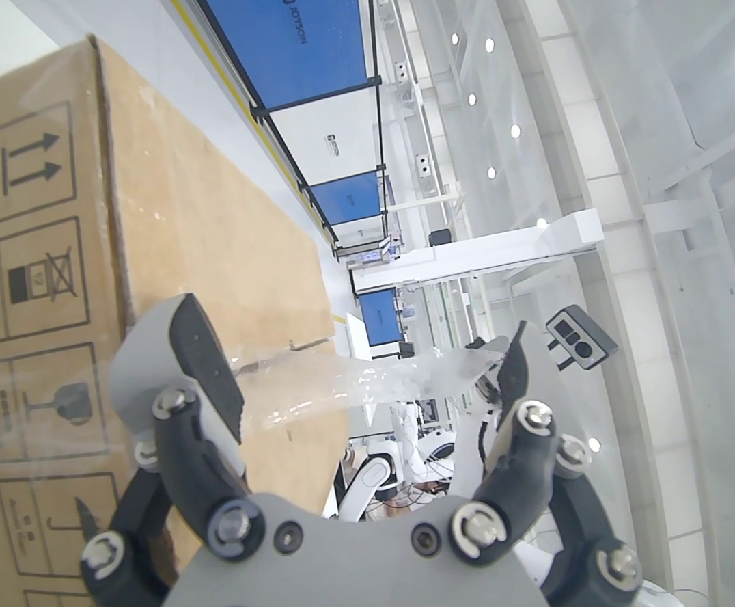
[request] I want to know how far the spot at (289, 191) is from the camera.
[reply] Around 378.8cm.
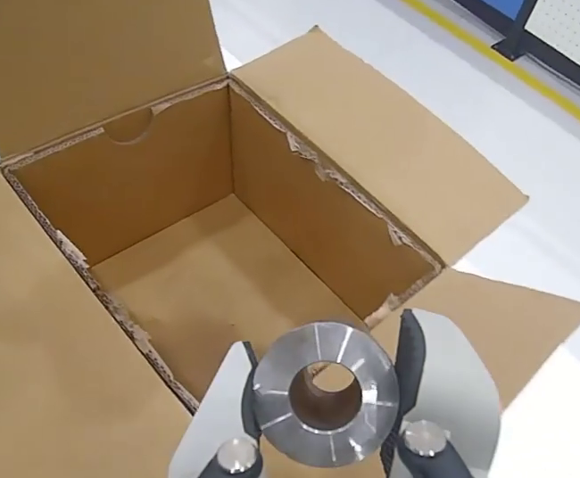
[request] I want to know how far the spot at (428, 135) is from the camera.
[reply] Around 43.9cm.
